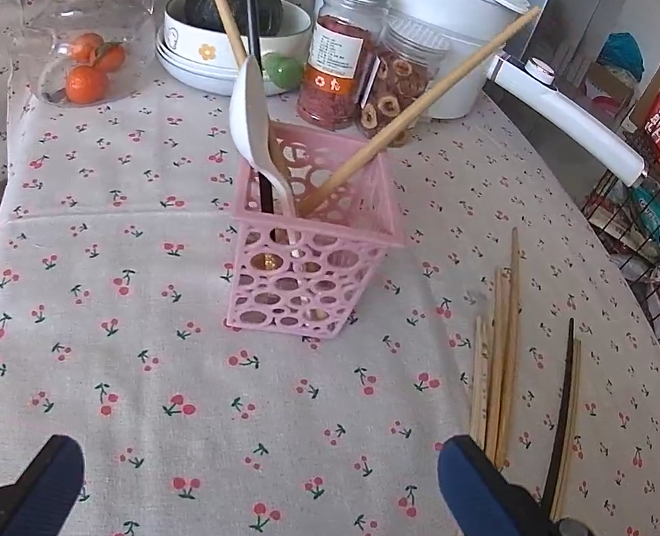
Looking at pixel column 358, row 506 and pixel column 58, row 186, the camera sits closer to pixel column 358, row 506.
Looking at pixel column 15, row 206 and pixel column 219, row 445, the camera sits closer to pixel column 219, row 445.
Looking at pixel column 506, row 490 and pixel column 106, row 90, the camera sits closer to pixel column 506, row 490.
